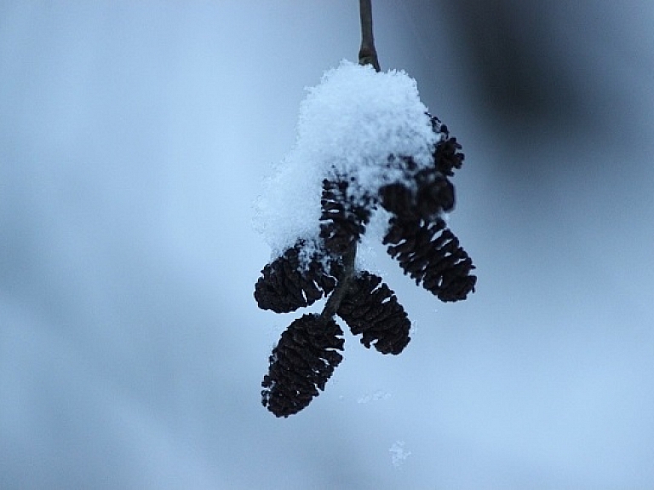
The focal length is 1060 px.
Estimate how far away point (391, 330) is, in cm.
15.8
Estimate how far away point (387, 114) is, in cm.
15.0
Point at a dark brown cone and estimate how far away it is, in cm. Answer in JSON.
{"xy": [301, 364], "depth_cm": 15.7}
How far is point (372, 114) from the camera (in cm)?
15.2
